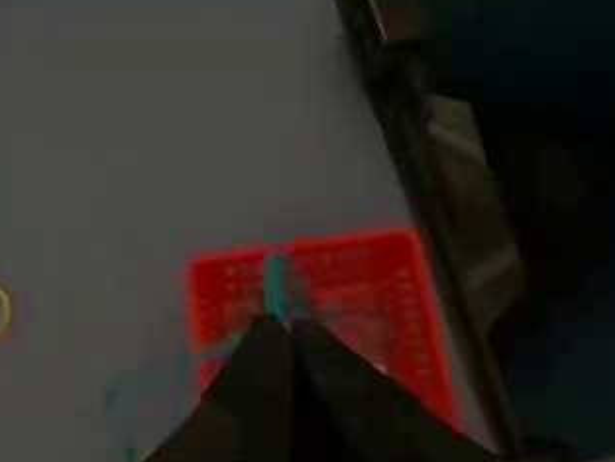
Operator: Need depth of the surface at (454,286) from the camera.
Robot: 37.3cm.
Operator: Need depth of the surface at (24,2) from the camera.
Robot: 38.5cm.
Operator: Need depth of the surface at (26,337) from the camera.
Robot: 33.3cm.
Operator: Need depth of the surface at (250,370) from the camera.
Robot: 8.3cm.
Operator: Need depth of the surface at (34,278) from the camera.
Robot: 34.2cm.
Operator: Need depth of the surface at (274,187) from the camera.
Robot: 37.3cm.
